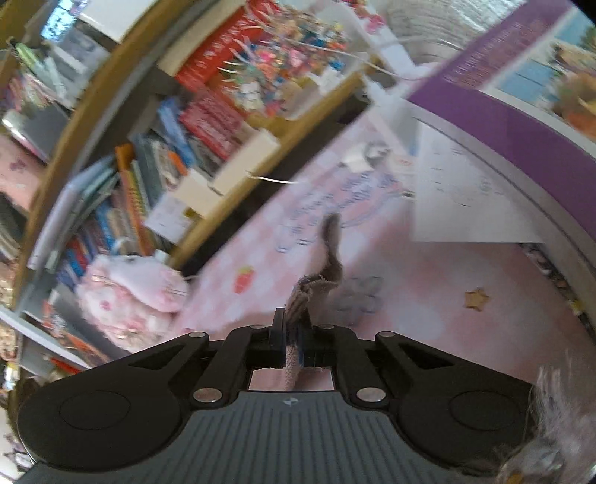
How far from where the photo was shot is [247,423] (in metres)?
0.048

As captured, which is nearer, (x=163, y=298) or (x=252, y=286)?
(x=252, y=286)

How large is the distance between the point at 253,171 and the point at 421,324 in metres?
0.332

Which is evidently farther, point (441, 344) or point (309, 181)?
point (309, 181)

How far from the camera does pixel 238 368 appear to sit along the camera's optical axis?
6.8cm

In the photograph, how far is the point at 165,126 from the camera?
409mm

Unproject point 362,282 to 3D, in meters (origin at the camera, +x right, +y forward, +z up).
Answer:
(0.060, 0.219, -0.028)

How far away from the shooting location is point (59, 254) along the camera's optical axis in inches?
17.35

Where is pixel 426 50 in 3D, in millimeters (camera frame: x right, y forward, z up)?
(210, 305, 301)

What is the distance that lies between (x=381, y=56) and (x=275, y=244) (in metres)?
0.323

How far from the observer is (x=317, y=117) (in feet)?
1.263

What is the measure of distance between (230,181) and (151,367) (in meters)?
0.388

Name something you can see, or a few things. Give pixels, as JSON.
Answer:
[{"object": "brown cuff", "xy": [317, 290]}]

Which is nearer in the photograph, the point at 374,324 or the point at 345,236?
the point at 374,324

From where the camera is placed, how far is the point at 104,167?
1.373 ft

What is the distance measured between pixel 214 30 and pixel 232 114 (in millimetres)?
153

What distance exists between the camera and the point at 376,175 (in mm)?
273

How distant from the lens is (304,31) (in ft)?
1.053
